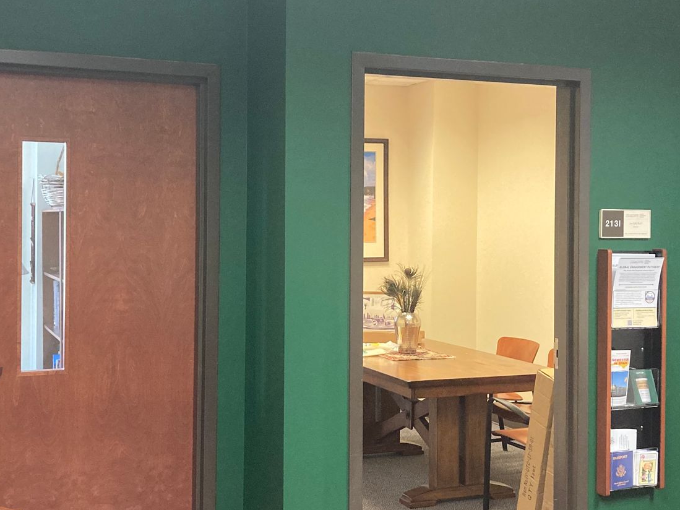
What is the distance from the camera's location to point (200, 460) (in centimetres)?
316

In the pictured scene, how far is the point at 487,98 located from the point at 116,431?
4.31 m

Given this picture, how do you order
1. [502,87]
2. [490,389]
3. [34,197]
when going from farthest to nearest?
1. [502,87]
2. [490,389]
3. [34,197]

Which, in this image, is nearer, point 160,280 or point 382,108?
point 160,280

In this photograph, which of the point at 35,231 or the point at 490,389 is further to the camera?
the point at 490,389

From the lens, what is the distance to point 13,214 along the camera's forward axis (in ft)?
9.76

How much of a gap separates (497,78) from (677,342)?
1.22 m

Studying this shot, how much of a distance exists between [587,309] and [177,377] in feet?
4.88

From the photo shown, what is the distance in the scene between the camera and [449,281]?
6704 mm

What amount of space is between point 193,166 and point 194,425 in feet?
2.99

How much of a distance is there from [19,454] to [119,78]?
4.25ft

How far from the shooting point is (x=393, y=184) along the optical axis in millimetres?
6990

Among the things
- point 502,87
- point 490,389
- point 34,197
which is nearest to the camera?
point 34,197

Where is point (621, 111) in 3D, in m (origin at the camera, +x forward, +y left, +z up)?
(3.35, -1.04, 0.53)

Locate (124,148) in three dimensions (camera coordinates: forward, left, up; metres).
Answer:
(3.10, 0.74, 0.36)

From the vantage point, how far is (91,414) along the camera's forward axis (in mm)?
3093

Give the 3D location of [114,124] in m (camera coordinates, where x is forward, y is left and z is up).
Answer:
(3.09, 0.77, 0.45)

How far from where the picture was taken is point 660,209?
341cm

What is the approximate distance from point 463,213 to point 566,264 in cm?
341

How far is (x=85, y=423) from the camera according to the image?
3.09 meters

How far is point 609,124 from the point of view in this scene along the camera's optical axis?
131 inches

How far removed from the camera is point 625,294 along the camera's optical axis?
3.30 meters

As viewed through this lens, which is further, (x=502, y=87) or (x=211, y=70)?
(x=502, y=87)
